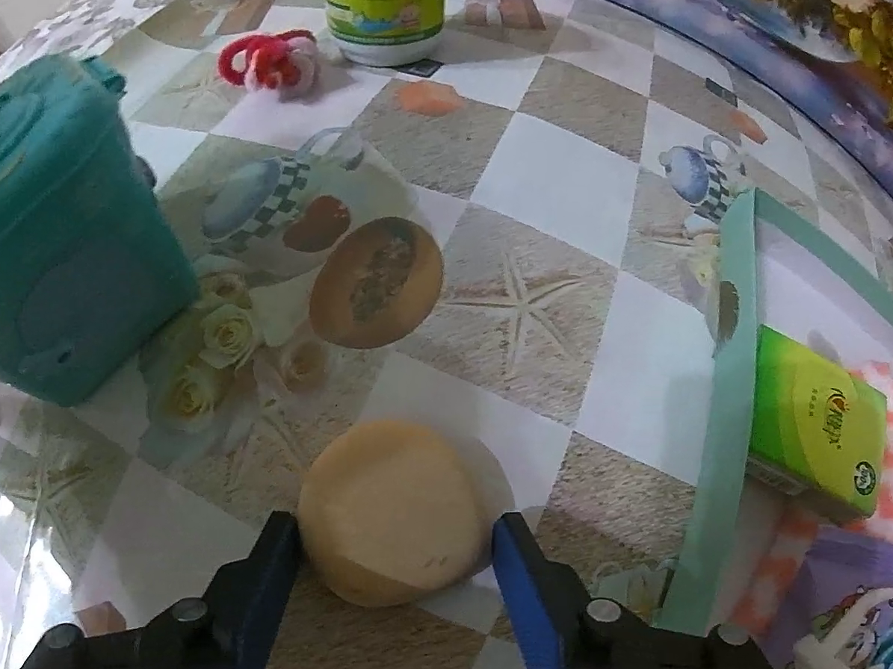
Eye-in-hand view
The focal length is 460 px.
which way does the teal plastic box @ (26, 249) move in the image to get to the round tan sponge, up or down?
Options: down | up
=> down
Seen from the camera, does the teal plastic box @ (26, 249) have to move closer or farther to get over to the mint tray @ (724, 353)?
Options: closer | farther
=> farther
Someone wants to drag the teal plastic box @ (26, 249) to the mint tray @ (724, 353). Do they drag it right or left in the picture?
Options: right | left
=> right
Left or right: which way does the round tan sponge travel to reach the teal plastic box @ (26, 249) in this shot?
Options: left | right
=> left
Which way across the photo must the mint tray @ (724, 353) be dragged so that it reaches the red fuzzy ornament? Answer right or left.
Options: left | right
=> left
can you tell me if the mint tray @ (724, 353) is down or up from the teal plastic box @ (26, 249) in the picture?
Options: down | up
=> down
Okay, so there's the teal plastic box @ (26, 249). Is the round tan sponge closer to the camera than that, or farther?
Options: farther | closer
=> farther
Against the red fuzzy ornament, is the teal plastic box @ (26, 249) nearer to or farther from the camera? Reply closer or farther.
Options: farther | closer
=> closer
